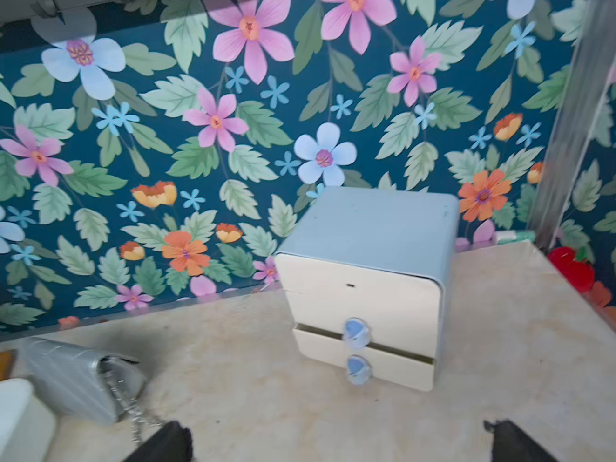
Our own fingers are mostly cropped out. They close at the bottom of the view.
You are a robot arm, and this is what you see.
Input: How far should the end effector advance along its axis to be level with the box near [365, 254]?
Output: 20.0 centimetres from the fingertips.
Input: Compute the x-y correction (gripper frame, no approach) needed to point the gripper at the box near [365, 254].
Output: The in-plane displacement from the gripper axis to the box near [365, 254] amounts to 3.3 centimetres to the right and 3.6 centimetres down.
